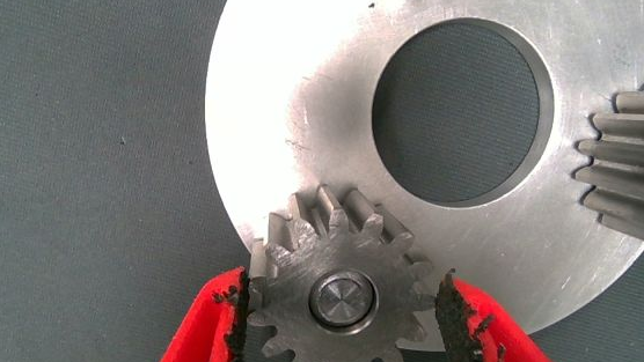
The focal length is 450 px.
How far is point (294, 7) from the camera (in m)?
0.115
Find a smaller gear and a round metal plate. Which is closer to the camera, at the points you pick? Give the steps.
Smaller gear: at (335, 278), depth ≈ 9.3 cm
Round metal plate: at (305, 45), depth ≈ 11.7 cm
Comparison: 9.3 < 11.7
Closer: smaller gear
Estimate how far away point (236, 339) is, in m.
0.078
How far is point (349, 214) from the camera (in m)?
0.099
